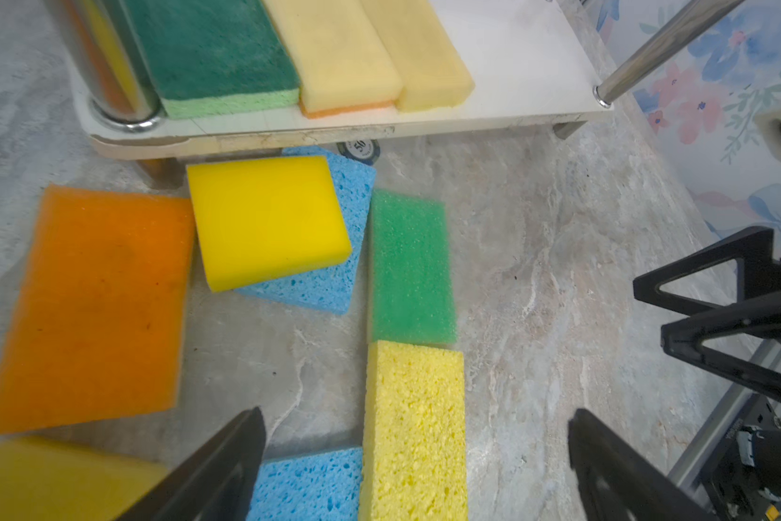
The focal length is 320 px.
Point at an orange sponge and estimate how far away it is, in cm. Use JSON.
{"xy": [90, 362], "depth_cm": 15.8}
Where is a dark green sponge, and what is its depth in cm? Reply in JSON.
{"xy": [411, 297], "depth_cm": 24.4}
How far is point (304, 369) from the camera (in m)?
0.216
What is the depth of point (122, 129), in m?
0.157
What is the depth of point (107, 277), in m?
0.172
